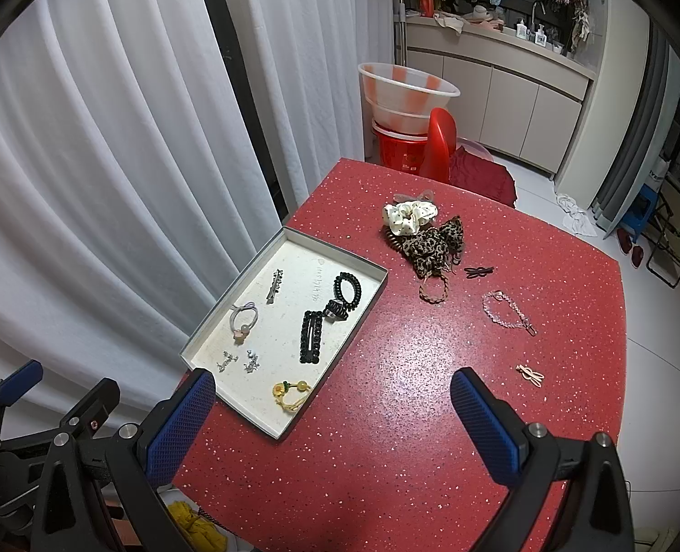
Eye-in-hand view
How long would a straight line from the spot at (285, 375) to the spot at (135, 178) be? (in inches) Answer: approx. 16.1 inches
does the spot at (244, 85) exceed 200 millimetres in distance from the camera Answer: yes
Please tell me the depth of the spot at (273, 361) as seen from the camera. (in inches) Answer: approx. 15.1 inches
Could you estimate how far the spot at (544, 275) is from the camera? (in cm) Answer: approx. 42.4 centimetres
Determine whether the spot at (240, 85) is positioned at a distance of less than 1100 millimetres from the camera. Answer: yes
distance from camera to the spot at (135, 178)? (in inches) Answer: approx. 14.2 inches
